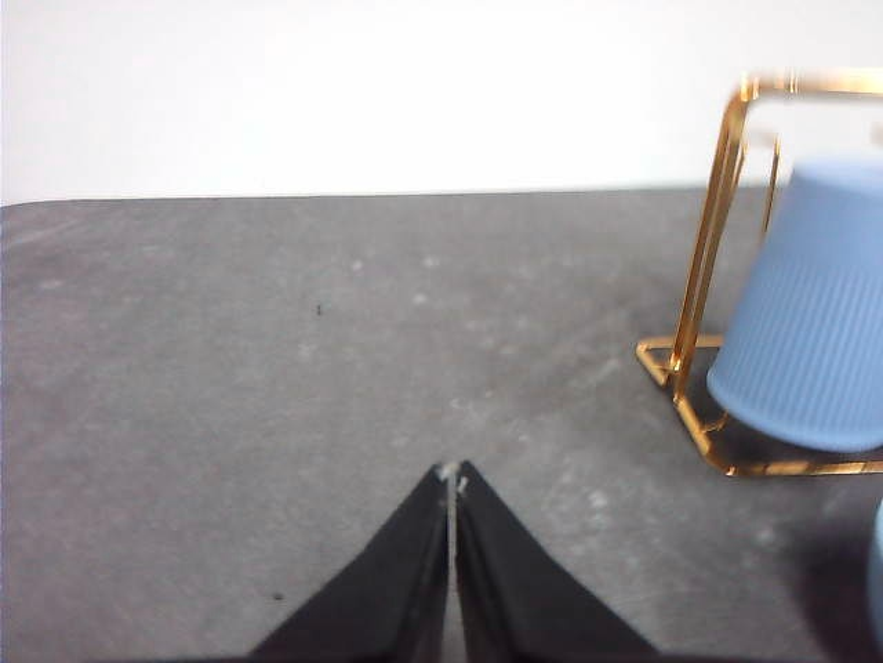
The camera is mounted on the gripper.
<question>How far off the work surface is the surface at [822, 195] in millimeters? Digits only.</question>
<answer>147</answer>
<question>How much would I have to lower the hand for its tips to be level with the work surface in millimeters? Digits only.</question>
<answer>134</answer>
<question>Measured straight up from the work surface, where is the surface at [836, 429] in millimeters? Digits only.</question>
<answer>54</answer>
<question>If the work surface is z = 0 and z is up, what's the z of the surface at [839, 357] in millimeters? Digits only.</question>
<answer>86</answer>
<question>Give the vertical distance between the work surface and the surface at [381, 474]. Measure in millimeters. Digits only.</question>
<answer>0</answer>
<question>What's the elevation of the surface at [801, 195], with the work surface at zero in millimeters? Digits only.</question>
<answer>144</answer>
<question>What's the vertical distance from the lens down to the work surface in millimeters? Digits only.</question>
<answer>220</answer>
